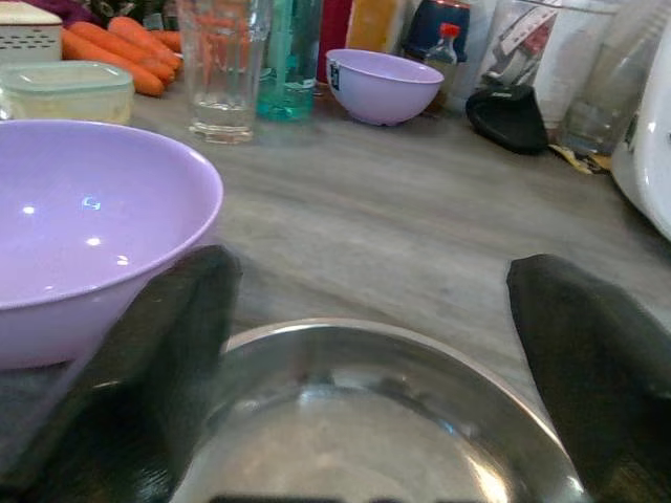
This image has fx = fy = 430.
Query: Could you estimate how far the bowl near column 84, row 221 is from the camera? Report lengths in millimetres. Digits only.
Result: 226
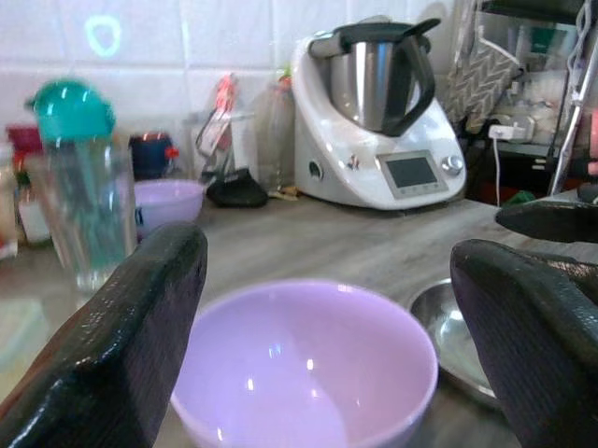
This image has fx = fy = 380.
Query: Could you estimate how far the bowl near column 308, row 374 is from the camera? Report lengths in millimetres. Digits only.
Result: 264
